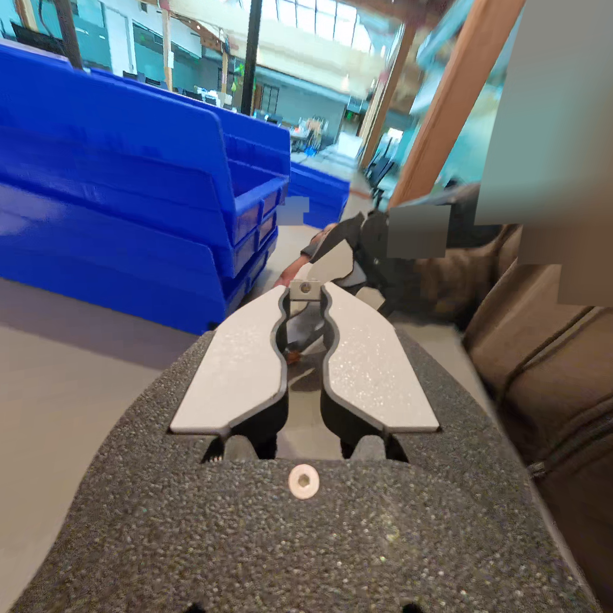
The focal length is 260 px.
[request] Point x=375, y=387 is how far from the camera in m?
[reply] Approx. 0.07 m.
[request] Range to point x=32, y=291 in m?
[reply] Approx. 0.24 m.
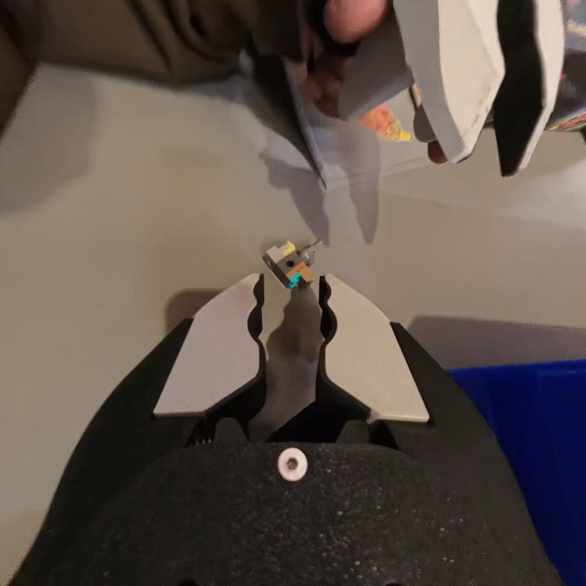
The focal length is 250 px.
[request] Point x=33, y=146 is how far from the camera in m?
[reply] Approx. 0.17 m.
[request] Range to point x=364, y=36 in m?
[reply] Approx. 0.10 m.
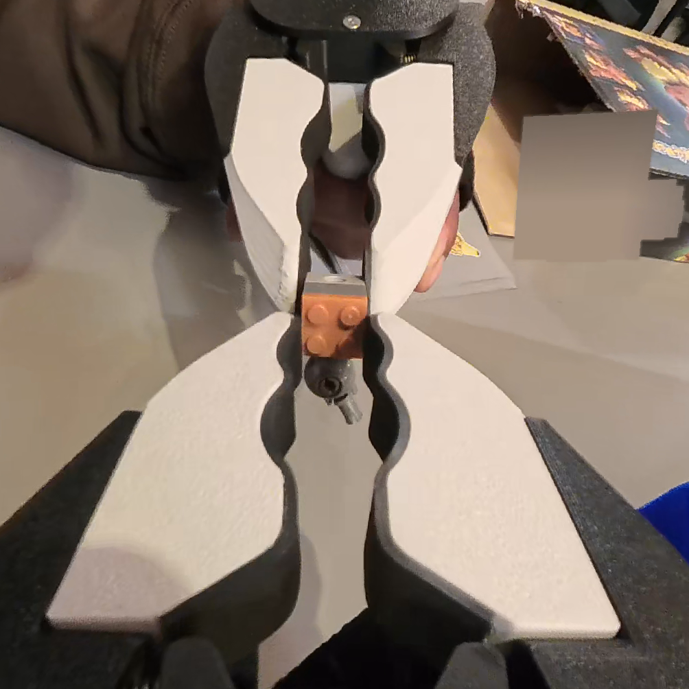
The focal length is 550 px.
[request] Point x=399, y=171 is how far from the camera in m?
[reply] Approx. 0.16 m.
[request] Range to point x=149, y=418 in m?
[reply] Approx. 0.09 m.
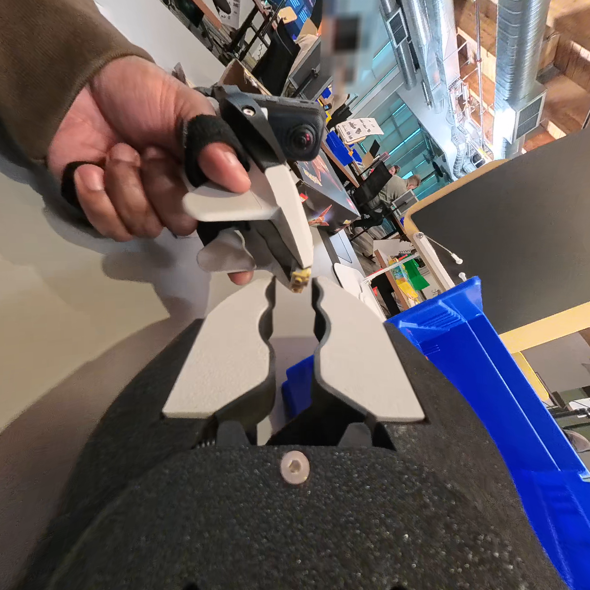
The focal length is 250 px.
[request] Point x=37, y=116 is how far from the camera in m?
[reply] Approx. 0.13 m.
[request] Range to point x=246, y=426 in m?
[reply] Approx. 0.07 m.
